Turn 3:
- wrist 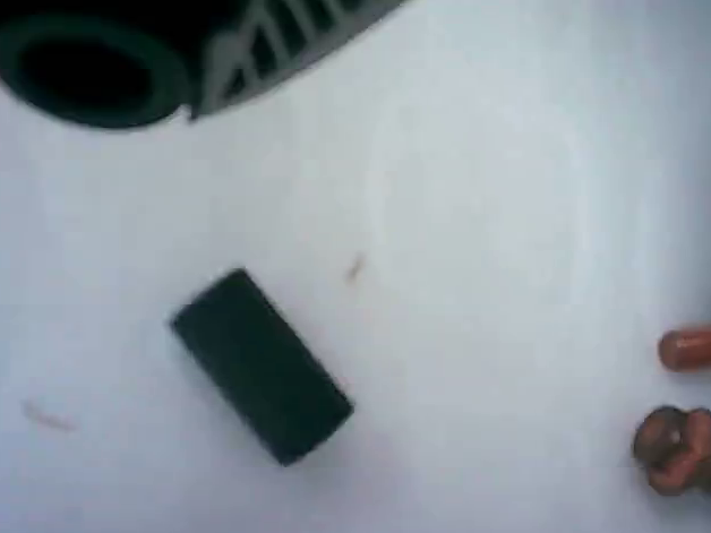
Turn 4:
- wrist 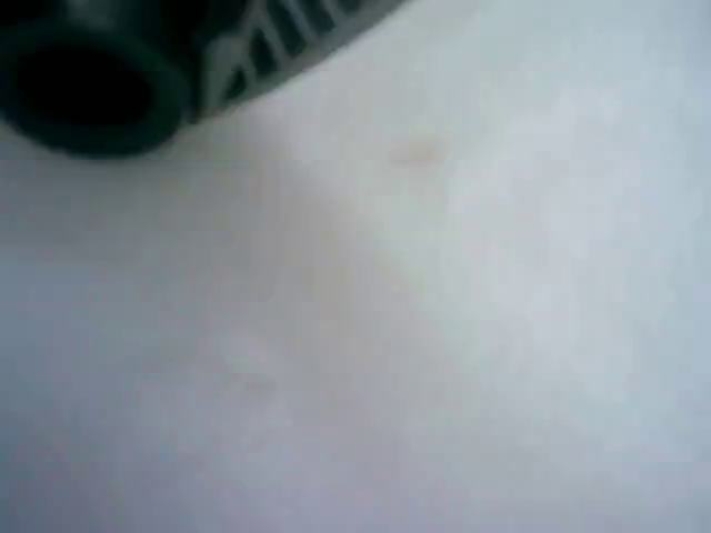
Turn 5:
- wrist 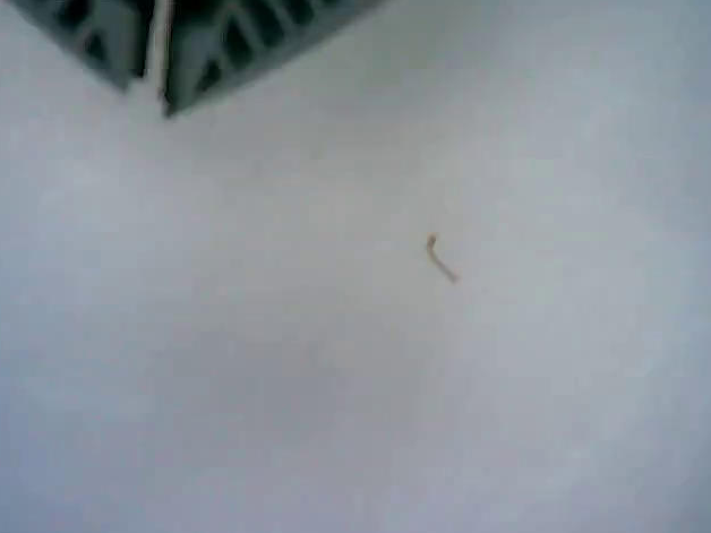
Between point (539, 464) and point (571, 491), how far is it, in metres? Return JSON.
{"value_m": 0.011}
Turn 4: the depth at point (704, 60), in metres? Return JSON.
{"value_m": 0.113}
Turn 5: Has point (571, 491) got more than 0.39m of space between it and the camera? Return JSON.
{"value": false}
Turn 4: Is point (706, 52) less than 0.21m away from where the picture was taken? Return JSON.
{"value": true}
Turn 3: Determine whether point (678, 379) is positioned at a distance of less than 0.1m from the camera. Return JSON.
{"value": false}
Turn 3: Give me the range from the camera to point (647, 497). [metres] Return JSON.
{"value_m": 0.260}
